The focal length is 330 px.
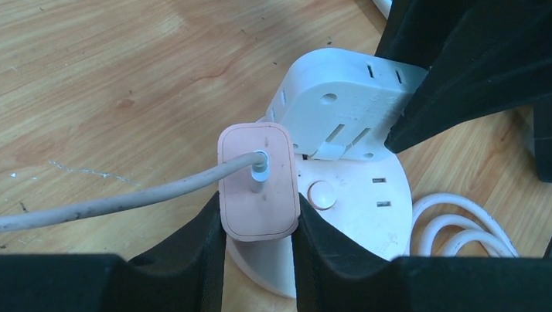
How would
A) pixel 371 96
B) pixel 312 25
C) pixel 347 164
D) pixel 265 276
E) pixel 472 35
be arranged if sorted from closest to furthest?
pixel 472 35 < pixel 371 96 < pixel 265 276 < pixel 347 164 < pixel 312 25

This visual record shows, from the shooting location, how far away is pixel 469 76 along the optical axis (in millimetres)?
102

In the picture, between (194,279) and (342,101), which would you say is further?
(342,101)

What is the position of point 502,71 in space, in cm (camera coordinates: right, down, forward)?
(7.0, -2.6, 10.5)

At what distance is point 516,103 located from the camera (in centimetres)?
12.1

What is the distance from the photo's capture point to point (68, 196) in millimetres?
157

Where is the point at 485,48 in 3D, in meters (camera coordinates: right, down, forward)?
(0.056, -0.029, 0.090)

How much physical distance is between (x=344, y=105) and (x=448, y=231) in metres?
0.154

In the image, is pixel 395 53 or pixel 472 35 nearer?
pixel 472 35

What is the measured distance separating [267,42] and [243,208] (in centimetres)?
15.9

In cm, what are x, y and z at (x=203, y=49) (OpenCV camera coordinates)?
(-4.7, -6.9, 21.5)

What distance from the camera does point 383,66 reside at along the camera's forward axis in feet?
0.406

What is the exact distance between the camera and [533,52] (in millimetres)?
99

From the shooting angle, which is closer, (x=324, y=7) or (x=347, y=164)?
(x=347, y=164)

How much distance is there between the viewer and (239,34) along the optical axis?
0.230 metres

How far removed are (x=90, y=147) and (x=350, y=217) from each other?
0.138 metres

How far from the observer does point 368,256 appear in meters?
0.080

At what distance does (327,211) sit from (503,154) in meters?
0.200

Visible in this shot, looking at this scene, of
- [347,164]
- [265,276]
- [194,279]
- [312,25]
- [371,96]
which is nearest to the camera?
[194,279]

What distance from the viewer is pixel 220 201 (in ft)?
0.362

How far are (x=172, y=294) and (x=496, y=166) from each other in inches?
11.51

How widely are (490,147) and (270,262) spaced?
0.223 metres

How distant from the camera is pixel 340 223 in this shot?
6.52 inches
